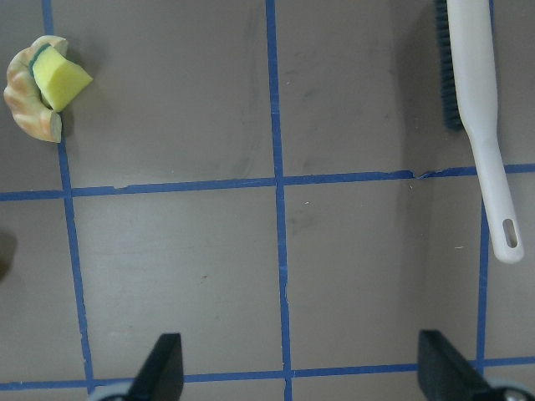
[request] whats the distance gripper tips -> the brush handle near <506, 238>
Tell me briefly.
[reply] The brush handle near <506, 238> is 295 mm away.
